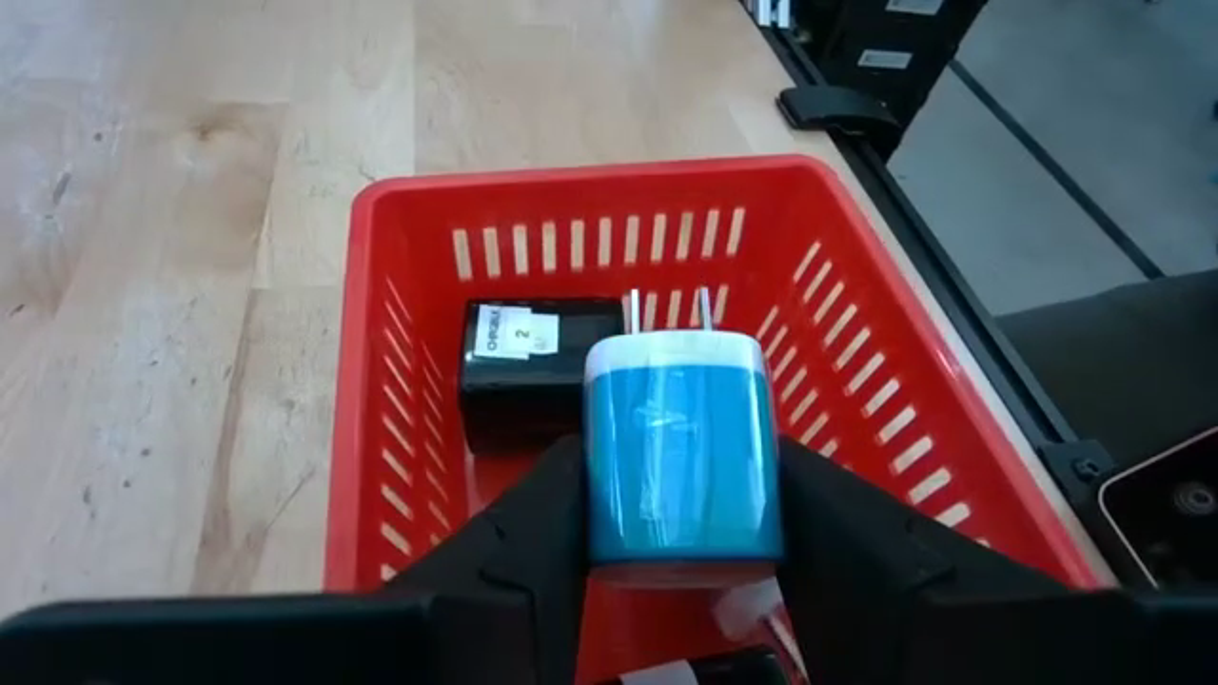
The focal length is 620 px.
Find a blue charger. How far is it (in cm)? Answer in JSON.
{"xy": [680, 453], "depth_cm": 8.7}
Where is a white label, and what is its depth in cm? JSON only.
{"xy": [524, 352], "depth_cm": 14.0}
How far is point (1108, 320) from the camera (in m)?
0.511
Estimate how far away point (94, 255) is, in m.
0.179
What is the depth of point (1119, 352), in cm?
48.8
